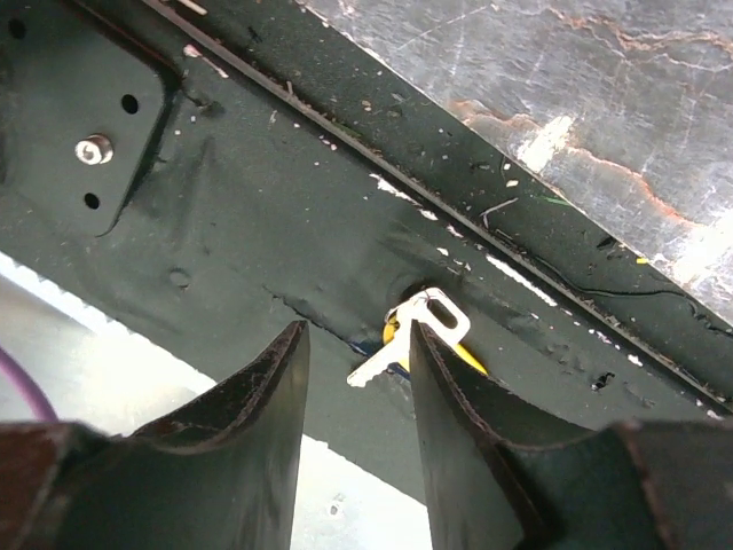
how much farther pixel 324,523 is than pixel 20,189 ... 6cm
pixel 349,407 distance to camera ... 21cm
pixel 276,146 depth estimate ... 17cm
pixel 644,139 depth (from camera) ... 15cm
distance camera to pixel 533,180 ... 18cm
pixel 20,189 / pixel 533,180 distance ... 19cm
